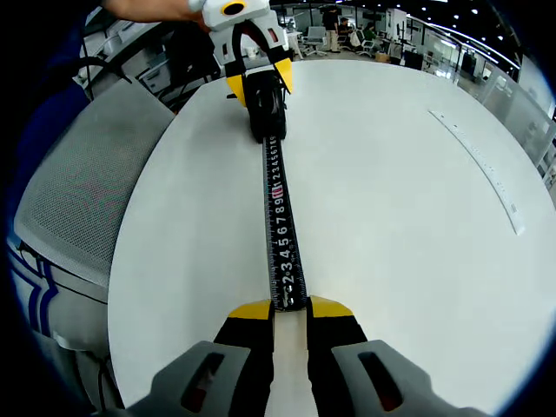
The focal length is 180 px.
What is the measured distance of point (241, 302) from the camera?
13.1 cm

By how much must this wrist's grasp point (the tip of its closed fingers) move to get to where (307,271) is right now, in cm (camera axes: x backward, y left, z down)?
(-1.2, -1.3, -1.6)

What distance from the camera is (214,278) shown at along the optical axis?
0.472 ft

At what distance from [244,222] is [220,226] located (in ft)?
0.083

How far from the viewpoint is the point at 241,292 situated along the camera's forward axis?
135 mm

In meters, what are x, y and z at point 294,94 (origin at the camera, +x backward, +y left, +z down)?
(-0.308, -0.017, -0.233)

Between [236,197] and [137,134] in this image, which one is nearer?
[236,197]

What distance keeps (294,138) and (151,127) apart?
1.171 ft

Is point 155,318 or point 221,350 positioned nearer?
point 221,350

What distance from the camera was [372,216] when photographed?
154mm

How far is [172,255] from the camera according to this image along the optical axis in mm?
160

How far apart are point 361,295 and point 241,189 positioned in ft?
0.502

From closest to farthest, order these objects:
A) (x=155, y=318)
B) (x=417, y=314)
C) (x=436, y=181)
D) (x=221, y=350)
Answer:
(x=221, y=350), (x=417, y=314), (x=155, y=318), (x=436, y=181)

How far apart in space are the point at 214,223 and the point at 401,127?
291 mm

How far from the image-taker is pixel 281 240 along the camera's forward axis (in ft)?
0.466

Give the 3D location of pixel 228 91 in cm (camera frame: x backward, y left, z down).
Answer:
(-38.6, 14.8, -31.4)

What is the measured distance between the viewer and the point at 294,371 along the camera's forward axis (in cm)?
9.7

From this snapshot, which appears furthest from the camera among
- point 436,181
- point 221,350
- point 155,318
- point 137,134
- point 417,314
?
point 137,134

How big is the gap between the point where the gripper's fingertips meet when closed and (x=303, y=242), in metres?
0.046

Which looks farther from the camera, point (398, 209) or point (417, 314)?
point (398, 209)

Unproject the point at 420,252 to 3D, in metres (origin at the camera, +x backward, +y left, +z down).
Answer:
(-0.129, -0.120, 0.035)

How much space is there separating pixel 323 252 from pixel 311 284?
28 mm

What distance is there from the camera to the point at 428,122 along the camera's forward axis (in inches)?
9.00

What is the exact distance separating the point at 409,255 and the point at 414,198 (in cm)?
6.4

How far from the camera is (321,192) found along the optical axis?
175 millimetres

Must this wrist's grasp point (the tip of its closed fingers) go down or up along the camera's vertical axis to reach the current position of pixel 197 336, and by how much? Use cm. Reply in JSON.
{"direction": "down", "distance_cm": 4.3}

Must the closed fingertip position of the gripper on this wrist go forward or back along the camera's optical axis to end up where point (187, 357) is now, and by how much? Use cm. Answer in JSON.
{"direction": "back", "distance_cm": 8.0}
